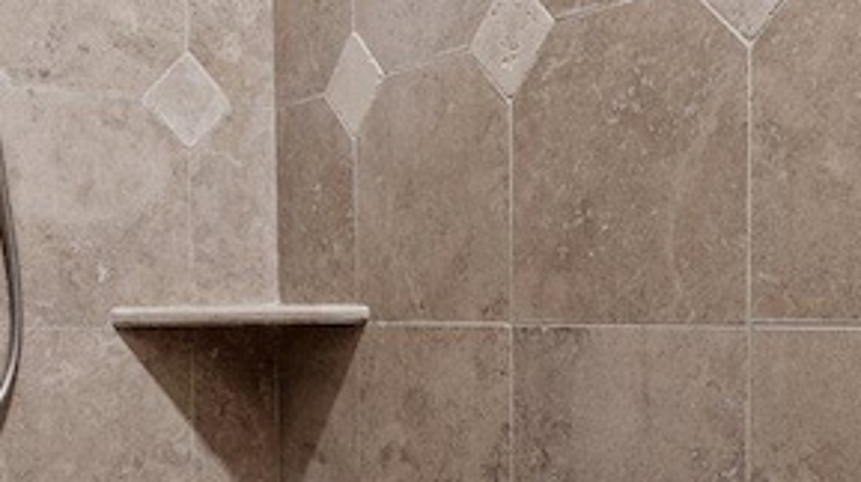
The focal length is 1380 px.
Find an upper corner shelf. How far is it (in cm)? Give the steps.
Position in the image: (242, 316)
Edge pixels: (114, 316), (367, 313)
Span in the image = √((367 − 114)² + (316 − 313)²) = 253 px
Physical span ≈ 27.4 cm
Distance from the camera = focal length × physical span ÷ span in the image = 1380 × 27.4 ÷ 253 = 149.5 cm
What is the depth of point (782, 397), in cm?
101.6
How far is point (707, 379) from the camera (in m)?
1.07
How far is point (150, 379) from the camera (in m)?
1.59
